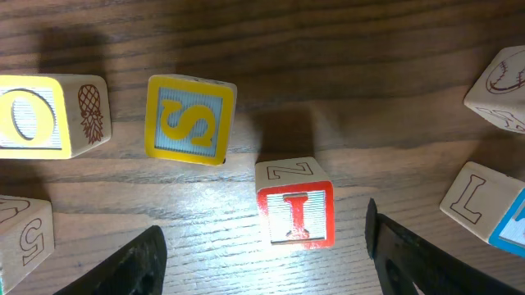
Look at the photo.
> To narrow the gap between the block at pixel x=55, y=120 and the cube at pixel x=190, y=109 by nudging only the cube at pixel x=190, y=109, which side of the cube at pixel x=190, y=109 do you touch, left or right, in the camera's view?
Right.
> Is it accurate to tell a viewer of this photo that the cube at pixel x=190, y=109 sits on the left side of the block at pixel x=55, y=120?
No.
